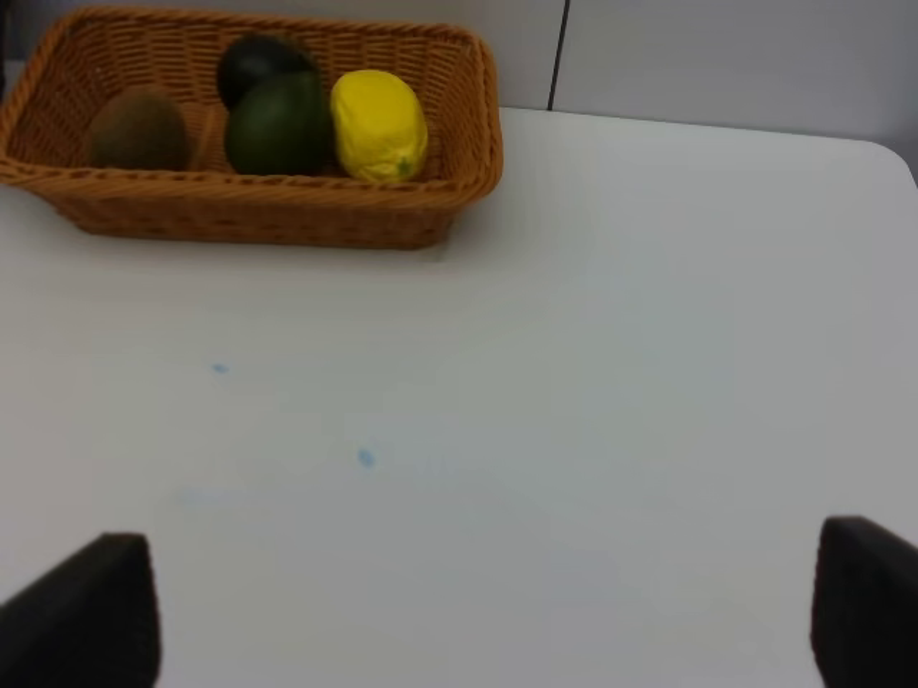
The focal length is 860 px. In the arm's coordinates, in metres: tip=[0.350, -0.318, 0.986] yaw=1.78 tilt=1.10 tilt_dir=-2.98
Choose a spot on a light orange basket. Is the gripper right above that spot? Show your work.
Light orange basket: at (260, 211)
Spot straight below the gripper: below the image
Gap right in the image ≈ -0.098 m
Gap up in the image ≈ 0.344 m
Image right, in the arm's axes = (cos(yaw), sin(yaw)) = (cos(1.78), sin(1.78)) = (-0.208, 0.978)
Image up, in the arm's axes = (-sin(yaw), cos(yaw)) = (-0.978, -0.208)
Move = gap right × image right + gap up × image up = -0.098 × (-0.208, 0.978) + 0.344 × (-0.978, -0.208) = (-0.316, -0.167) m
New position = tip + move = (0.350, -0.318) + (-0.316, -0.167) = (0.034, -0.485) m
Length of the move = √((-0.316)² + (-0.167)²) = 0.357 m
Lined up (within 0.02 m)? 0.357 ≥ 0.02, so no
